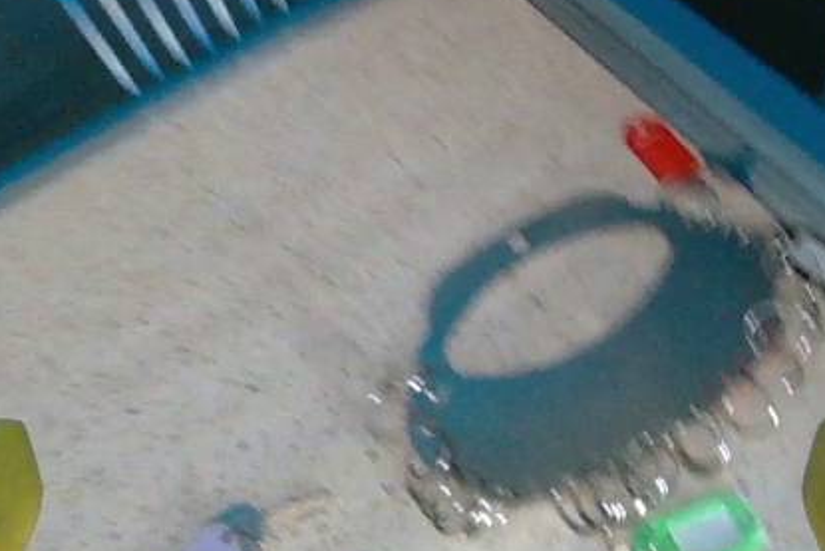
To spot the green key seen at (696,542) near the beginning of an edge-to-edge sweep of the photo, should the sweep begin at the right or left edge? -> Right.
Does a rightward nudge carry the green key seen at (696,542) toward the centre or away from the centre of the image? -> Away from the centre.
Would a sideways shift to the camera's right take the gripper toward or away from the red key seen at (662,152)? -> Toward.
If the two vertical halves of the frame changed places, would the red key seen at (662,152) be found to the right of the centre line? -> No.
